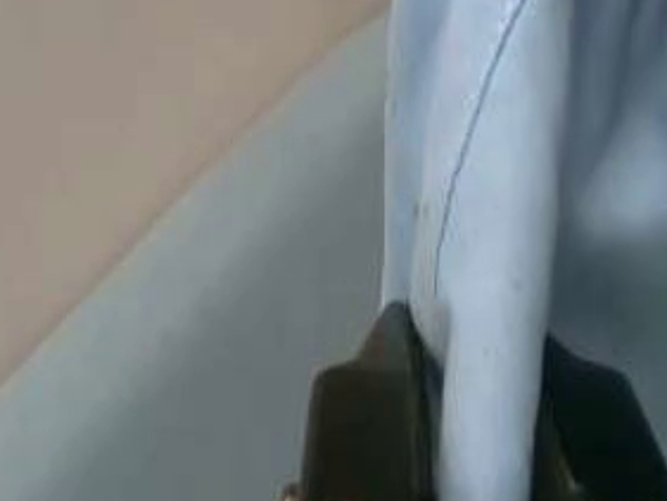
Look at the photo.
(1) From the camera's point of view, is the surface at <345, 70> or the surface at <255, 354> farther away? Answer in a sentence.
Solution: Of the surface at <255, 354> and the surface at <345, 70>, the one with the larger depth is the surface at <345, 70>.
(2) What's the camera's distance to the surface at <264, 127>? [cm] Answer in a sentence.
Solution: The camera is separated from the surface at <264, 127> by 68.2 cm.
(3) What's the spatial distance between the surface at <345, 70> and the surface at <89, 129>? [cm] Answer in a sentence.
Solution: Between the surface at <345, 70> and the surface at <89, 129>, the distance is 23.3 cm.
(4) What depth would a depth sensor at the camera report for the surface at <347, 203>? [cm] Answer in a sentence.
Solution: The depth of the surface at <347, 203> is 66.6 cm.
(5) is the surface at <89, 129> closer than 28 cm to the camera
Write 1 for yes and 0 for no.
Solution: 0
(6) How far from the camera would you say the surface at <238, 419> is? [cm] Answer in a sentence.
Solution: The distance from the camera to the surface at <238, 419> is 57.8 cm.
